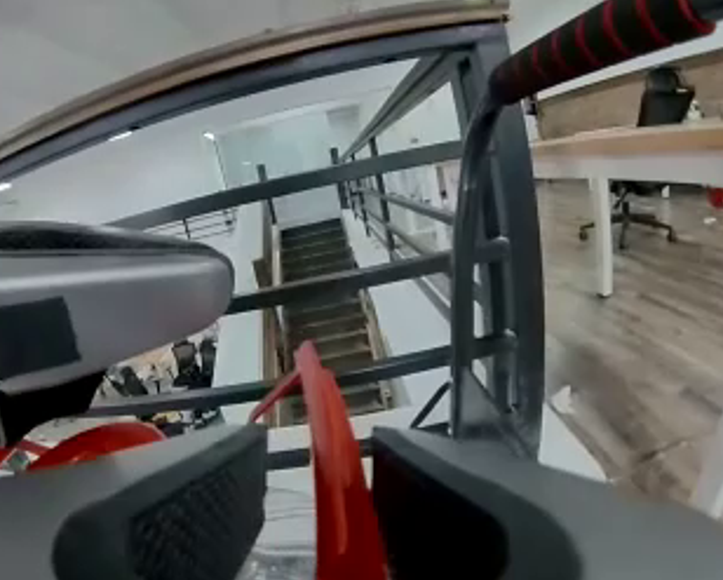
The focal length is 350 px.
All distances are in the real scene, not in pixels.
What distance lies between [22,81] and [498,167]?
6.791 meters

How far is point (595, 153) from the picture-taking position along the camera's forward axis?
0.576m

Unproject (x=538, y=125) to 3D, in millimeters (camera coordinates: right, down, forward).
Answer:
(3243, -2851, 5701)

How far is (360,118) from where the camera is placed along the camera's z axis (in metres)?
6.567

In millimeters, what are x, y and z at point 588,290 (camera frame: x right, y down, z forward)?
(1196, 18, 1746)

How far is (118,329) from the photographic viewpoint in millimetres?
89

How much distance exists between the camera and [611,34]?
0.506 ft

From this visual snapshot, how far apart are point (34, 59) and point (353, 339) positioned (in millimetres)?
6253

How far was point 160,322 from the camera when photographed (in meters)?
0.099

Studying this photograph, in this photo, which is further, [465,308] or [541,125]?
[541,125]

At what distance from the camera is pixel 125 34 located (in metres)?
3.579

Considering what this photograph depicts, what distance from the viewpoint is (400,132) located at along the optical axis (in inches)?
237.57

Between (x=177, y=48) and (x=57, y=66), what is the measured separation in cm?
197.9

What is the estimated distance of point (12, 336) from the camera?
0.067m

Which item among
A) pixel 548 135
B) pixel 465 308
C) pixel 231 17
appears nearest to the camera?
pixel 465 308

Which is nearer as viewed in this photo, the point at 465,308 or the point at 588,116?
the point at 465,308

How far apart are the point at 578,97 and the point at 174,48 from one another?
6.431 metres

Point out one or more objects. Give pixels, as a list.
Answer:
- red cap [80, 449]
- red handle [346, 522]
